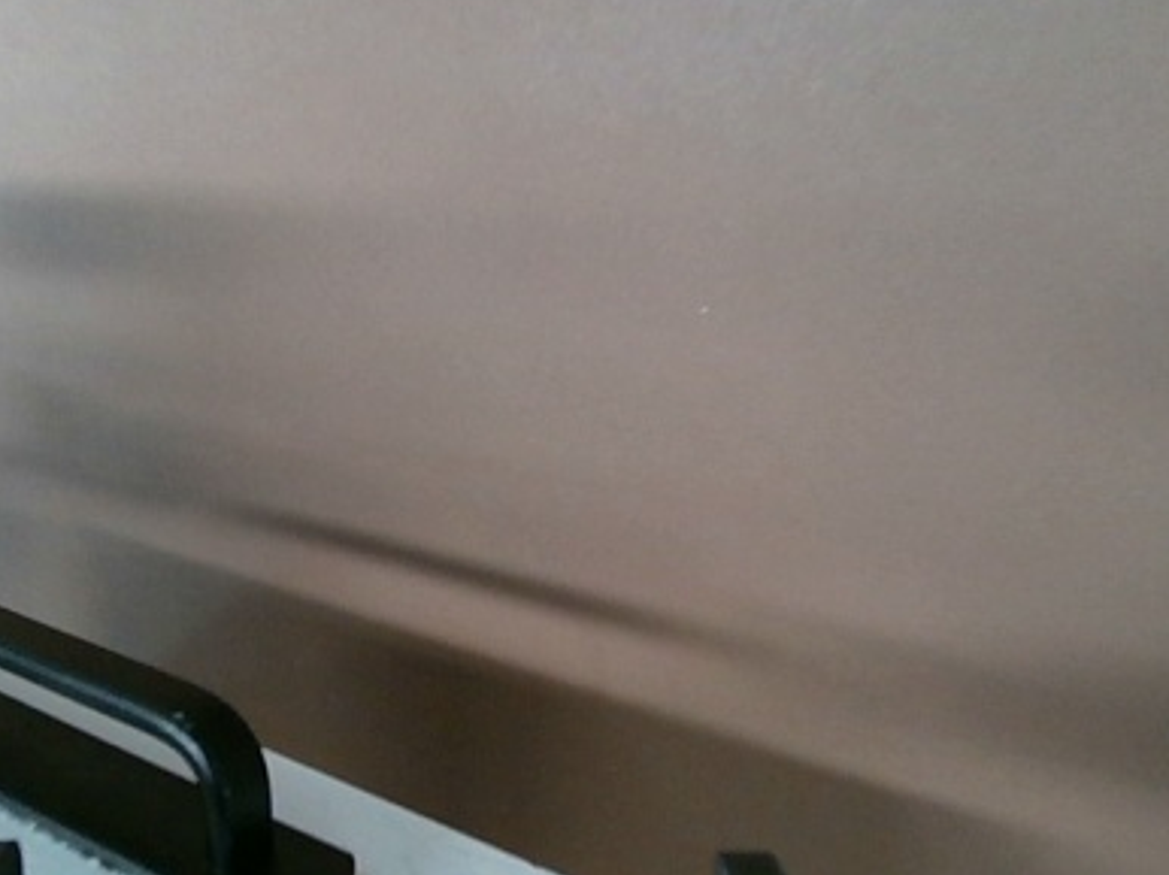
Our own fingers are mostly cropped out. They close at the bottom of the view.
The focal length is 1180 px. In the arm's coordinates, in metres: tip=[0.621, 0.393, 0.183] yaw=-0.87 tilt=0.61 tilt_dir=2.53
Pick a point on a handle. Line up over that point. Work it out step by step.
Handle: at (177, 713)
Spot straight below the gripper: (782, 527)
Gap right in the image: about -0.066 m
Gap up in the image: about -0.005 m
Image right, in the arm's axes = (cos(yaw), sin(yaw)) = (cos(-0.87), sin(-0.87)) = (0.645, -0.764)
Image up, in the arm's axes = (-sin(yaw), cos(yaw)) = (0.764, 0.645)
Move = gap right * image right + gap up * image up = -0.066 * (0.645, -0.764) + (-0.005) * (0.764, 0.645) = (-0.046, 0.047) m
Target = tip + move = (0.621, 0.393) + (-0.046, 0.047) = (0.575, 0.440) m
Distance to move = sqrt((-0.046)^2 + 0.047^2) = 0.066 m
Already lined up (within 0.02 m)? 0.066 >= 0.02, so no
